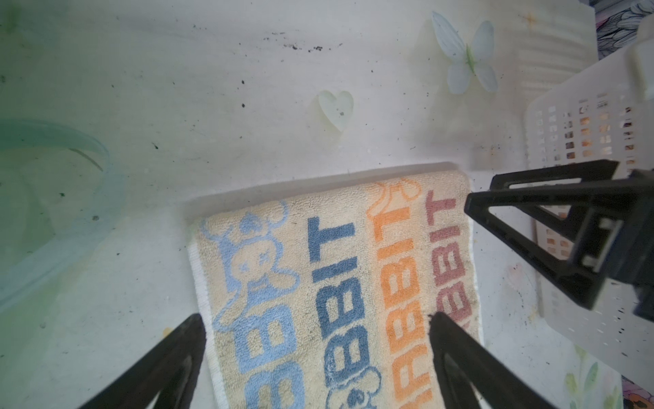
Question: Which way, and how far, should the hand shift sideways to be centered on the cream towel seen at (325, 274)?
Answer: Right by 0.007 m

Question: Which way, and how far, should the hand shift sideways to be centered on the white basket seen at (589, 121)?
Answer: Right by 0.277 m

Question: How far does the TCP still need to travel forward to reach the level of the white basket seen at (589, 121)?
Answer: 0.174 m

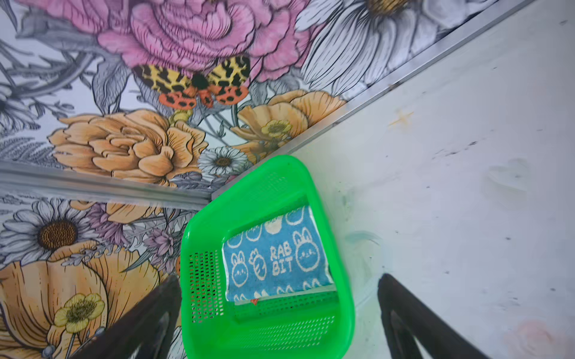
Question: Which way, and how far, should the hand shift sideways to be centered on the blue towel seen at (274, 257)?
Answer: Left by 0.009 m

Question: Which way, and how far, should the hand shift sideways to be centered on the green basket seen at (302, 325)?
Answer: Right by 0.037 m

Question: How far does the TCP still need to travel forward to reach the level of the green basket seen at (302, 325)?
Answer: 0.124 m

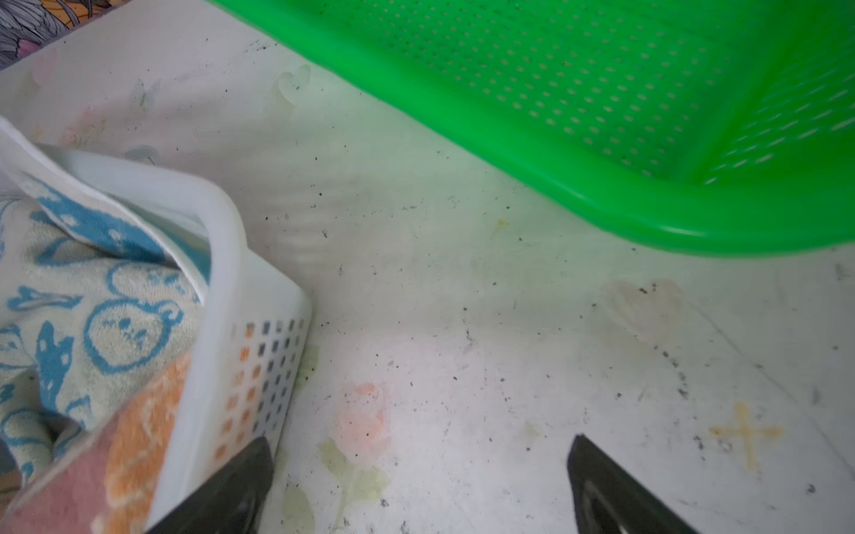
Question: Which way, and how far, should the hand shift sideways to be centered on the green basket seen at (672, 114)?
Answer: Right by 0.141 m

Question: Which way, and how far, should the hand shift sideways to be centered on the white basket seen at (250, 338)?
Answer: Left by 0.084 m

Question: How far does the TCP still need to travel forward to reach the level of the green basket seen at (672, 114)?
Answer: 0.123 m

